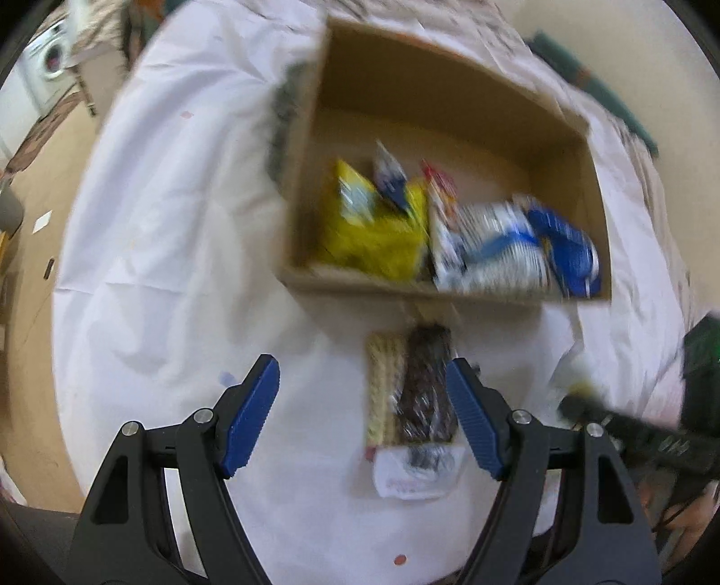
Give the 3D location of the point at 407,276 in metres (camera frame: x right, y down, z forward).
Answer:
(0.034, -0.009, 0.206)

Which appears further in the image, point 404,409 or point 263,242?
point 263,242

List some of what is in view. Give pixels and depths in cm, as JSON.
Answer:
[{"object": "red-and-white packet", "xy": [443, 216], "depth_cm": 20.9}, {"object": "white cloth", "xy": [180, 225], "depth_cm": 19.4}, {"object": "cardboard box", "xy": [405, 81], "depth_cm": 18.5}, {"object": "yellow bag", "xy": [374, 230], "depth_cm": 17.6}]

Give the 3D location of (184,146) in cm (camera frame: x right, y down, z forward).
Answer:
(-18.3, -14.7, 21.5)

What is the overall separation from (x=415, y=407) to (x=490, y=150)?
0.928 ft

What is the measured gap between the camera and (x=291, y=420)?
0.557ft

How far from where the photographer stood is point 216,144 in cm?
22.6

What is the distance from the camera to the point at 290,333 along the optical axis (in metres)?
0.190

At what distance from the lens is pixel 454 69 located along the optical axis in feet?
0.530

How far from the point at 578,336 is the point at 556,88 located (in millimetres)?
742

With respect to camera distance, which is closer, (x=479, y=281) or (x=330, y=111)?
(x=479, y=281)

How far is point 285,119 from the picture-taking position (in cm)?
25.0

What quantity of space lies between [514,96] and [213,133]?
11.67 inches

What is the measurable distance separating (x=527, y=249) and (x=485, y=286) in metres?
0.047

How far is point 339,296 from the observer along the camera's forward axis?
8.15 inches

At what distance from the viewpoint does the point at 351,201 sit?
17.4 centimetres

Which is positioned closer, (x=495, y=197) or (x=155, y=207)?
(x=155, y=207)

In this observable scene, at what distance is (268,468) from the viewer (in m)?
0.153
